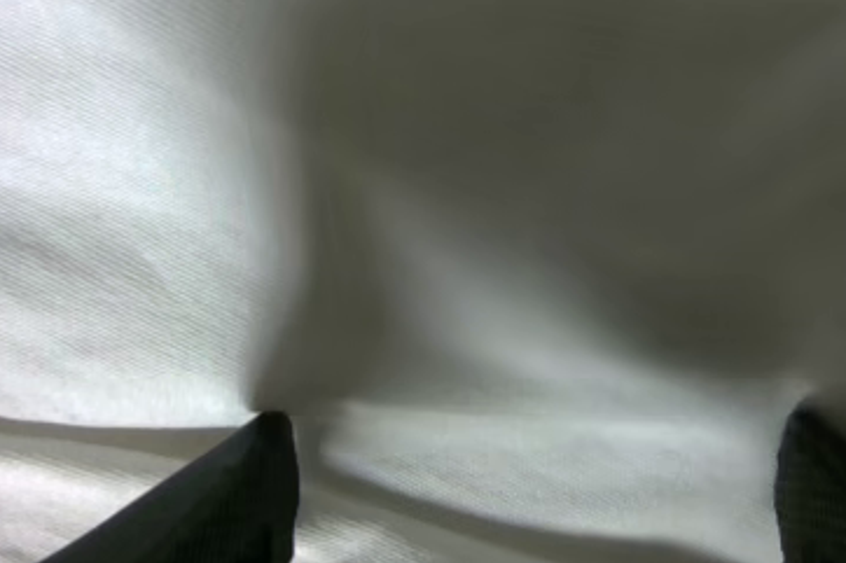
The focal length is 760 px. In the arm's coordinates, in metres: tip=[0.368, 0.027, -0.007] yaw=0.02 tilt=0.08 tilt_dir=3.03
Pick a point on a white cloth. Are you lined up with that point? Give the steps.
White cloth: at (480, 162)
Spot straight below the gripper: (539, 443)
Error right in the image ≈ -0.006 m
Error up in the image ≈ 0.040 m
Image right, in the arm's axes = (cos(yaw), sin(yaw)) = (cos(0.02), sin(0.02)) = (1.000, 0.020)
Image up, in the arm's axes = (-sin(yaw), cos(yaw)) = (-0.020, 1.000)
Move = error right * image right + error up * image up = -0.006 * (1.000, 0.020) + 0.040 * (-0.020, 1.000) = (-0.007, 0.040) m
New position = tip + move = (0.368, 0.027) + (-0.007, 0.040) = (0.361, 0.067) m
Length of the move = sqrt((-0.007)^2 + 0.040^2) = 0.041 m
Lined up (within 0.02 m)? 0.041 >= 0.02, so no
